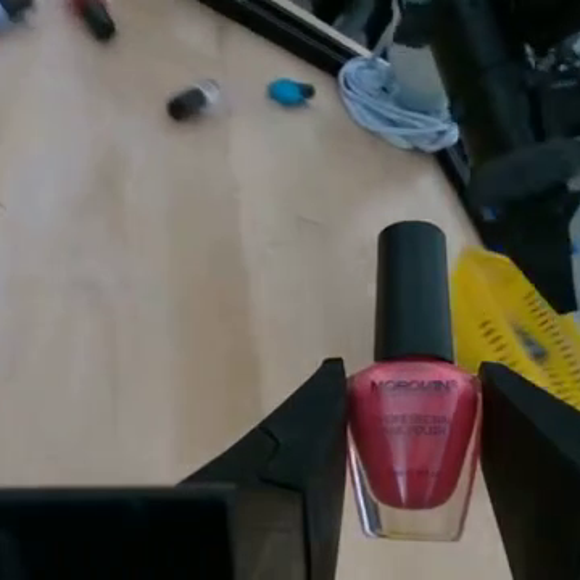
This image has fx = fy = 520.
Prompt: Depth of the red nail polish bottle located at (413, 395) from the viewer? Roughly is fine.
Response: Somewhere near 4 inches.

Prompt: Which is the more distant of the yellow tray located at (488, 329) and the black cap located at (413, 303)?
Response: The yellow tray is the farther one.

